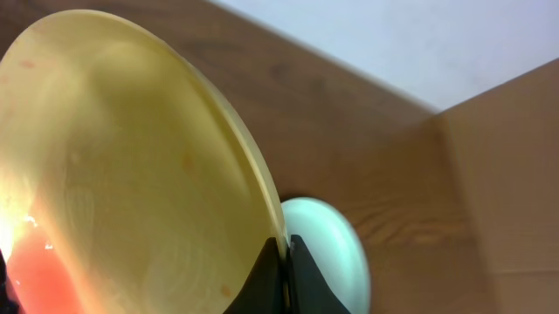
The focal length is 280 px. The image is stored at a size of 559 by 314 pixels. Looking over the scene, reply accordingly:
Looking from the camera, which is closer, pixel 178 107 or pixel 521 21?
pixel 178 107

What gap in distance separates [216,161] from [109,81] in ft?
0.193

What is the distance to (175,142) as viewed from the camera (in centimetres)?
10.9

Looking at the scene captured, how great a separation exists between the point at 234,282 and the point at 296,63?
0.427 meters

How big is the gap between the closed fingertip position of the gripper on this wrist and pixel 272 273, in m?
0.027

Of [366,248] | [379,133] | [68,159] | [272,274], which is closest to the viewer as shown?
[272,274]

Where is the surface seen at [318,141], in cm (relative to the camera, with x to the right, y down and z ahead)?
(6.4, -2.2, 44.1)

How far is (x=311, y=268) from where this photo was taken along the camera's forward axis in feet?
0.231

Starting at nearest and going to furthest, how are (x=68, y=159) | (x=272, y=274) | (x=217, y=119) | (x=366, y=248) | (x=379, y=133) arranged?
(x=272, y=274) → (x=217, y=119) → (x=68, y=159) → (x=366, y=248) → (x=379, y=133)

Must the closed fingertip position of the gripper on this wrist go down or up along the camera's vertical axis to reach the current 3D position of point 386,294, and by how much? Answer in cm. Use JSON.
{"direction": "down", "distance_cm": 16.7}

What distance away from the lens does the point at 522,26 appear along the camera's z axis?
19.42 inches

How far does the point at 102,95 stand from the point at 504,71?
76.2 cm

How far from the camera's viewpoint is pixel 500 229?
59.3 centimetres

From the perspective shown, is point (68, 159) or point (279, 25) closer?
point (68, 159)

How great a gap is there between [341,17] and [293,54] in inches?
3.70

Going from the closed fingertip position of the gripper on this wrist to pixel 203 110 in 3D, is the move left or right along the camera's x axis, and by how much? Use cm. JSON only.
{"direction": "left", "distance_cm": 2.6}

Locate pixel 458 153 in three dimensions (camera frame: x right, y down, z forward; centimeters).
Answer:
(44.5, -0.5, 68.8)

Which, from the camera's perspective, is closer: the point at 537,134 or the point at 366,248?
the point at 366,248

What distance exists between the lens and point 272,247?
8.3 cm

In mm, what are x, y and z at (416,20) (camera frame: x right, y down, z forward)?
(232, -226, 467)

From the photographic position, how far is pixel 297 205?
13.74 inches

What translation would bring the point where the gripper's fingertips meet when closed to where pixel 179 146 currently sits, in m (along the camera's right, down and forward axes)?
(-0.037, -0.038, 0.014)

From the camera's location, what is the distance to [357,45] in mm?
515

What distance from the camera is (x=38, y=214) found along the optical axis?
0.471 feet

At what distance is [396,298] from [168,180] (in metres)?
0.427

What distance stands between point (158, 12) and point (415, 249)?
0.535m

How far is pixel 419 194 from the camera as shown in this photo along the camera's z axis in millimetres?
556
